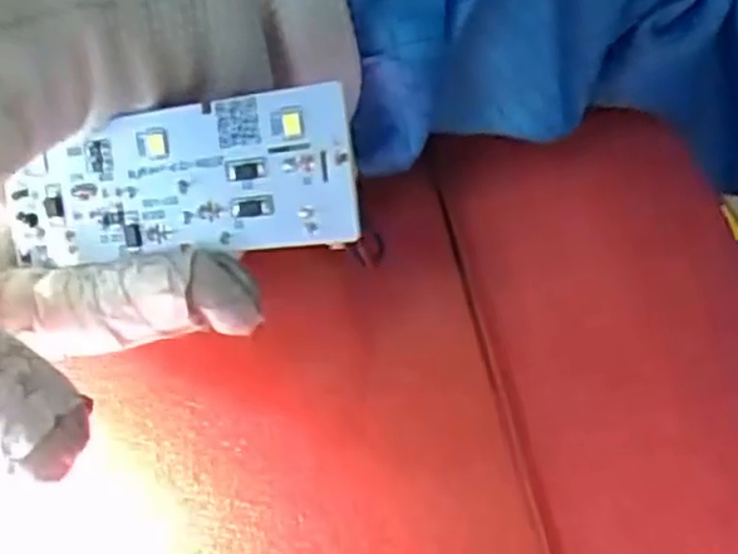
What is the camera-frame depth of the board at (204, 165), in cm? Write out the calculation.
Opposite edges: (4, 194), (355, 162)
True size across the view ≈ 5.9 cm
Size in pixels = √((355 - 4)² + (194 - 162)²) = 352 px
Focal length ≈ 840 px
Distance from the camera = focal length · true size / size in pixels = 840 · 5.9 / 352 = 14.1 cm
